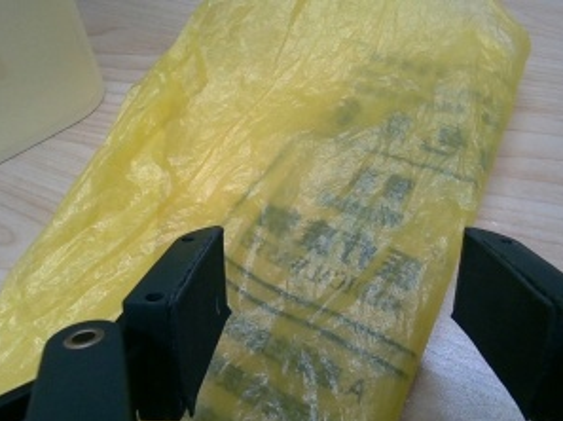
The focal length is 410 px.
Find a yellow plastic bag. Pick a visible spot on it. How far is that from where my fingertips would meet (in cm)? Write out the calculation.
Where the fingertips would meet: pixel (338, 251), depth ≈ 11.2 cm
Yellow plastic bag: pixel (323, 190), depth ≈ 14.5 cm
Ahead = object depth - fingertip depth = 14.5 - 11.2 = 3.3 cm
Right of the fingertips ≈ -0.3 cm
Down from the fingertips ≈ -1.9 cm
Total distance = √(ahead² + right² + down²) = √(3.3² + (-0.3)² + (-1.9)²) = 3.8 cm
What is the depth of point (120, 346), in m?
0.061
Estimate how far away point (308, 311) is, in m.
0.120
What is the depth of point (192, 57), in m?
0.172
